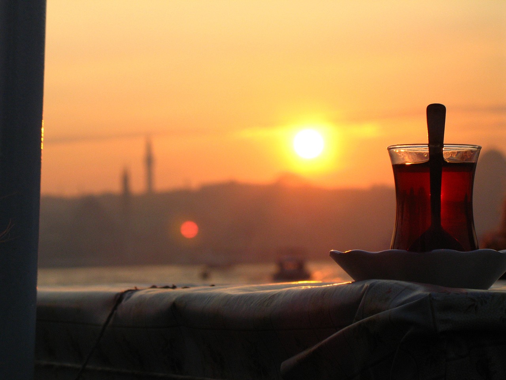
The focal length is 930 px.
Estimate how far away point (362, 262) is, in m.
0.558
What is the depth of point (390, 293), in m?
0.513
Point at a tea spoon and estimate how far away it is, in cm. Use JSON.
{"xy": [435, 179], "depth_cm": 56.4}
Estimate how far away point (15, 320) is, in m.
0.615
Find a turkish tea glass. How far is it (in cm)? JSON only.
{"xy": [420, 193], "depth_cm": 57.0}
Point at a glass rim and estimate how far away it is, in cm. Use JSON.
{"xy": [426, 146], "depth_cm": 57.1}
